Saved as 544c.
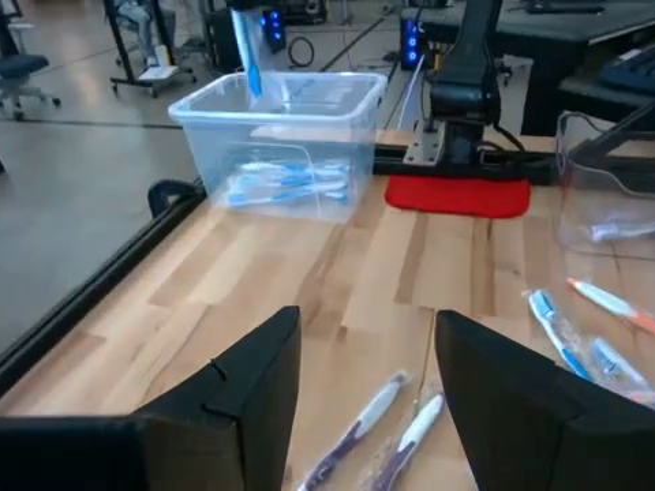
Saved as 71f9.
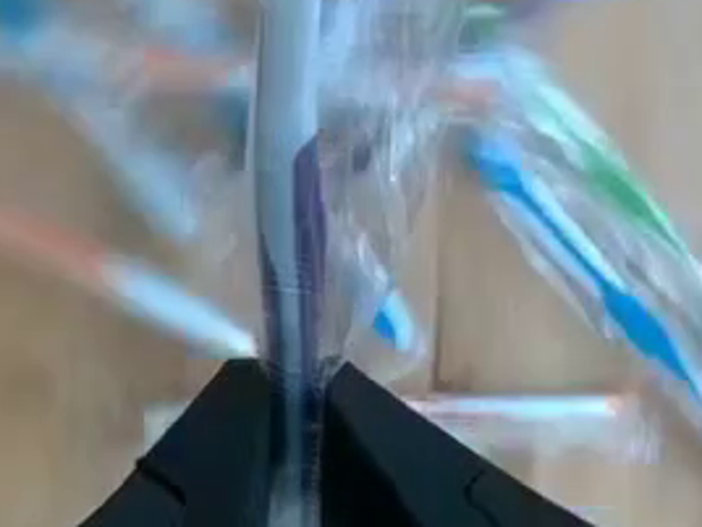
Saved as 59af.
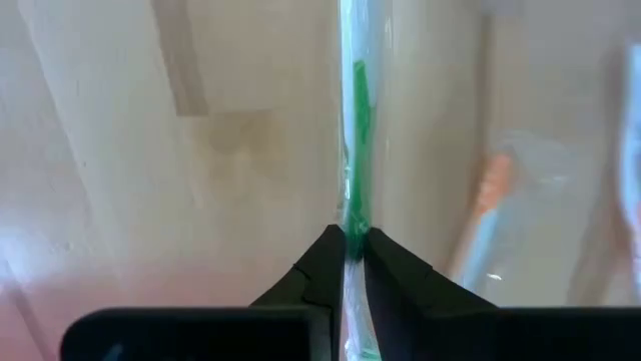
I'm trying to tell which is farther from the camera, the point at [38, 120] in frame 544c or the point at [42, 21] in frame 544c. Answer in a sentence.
Of the point at [38, 120] in frame 544c and the point at [42, 21] in frame 544c, the one with the larger depth is the point at [42, 21] in frame 544c.
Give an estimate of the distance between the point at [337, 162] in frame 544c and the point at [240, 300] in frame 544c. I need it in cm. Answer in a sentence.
The real-world distance between the point at [337, 162] in frame 544c and the point at [240, 300] in frame 544c is approximately 20.0 centimetres.
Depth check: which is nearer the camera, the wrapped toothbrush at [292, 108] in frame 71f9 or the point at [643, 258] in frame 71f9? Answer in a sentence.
Comparing the wrapped toothbrush at [292, 108] in frame 71f9 with the point at [643, 258] in frame 71f9, the nearer to the camera is the wrapped toothbrush at [292, 108] in frame 71f9.
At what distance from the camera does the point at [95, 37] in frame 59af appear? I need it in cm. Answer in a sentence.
In camera coordinates, the point at [95, 37] in frame 59af has a depth of 11.2 centimetres.
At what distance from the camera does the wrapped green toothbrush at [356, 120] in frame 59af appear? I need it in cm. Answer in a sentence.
From the look of it, the wrapped green toothbrush at [356, 120] in frame 59af is 12.6 centimetres from the camera.
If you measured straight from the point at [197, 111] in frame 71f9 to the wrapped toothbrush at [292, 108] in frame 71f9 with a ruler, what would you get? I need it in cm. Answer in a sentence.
The wrapped toothbrush at [292, 108] in frame 71f9 lies at a distance from the point at [197, 111] in frame 71f9 of about 18.0 centimetres.
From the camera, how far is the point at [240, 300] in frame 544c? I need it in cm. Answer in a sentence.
The scene depth at the point at [240, 300] in frame 544c is 47.5 centimetres.
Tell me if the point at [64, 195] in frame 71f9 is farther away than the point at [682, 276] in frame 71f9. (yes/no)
no
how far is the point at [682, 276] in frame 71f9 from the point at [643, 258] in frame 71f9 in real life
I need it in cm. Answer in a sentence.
distance from the point at [643, 258] in frame 71f9 to the point at [682, 276] in frame 71f9 is roughly 1.7 centimetres
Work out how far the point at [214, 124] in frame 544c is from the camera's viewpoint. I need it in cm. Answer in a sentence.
From the lens, the point at [214, 124] in frame 544c is about 53.9 centimetres away.
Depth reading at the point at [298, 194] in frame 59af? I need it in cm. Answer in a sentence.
The camera is separated from the point at [298, 194] in frame 59af by 13.6 centimetres.
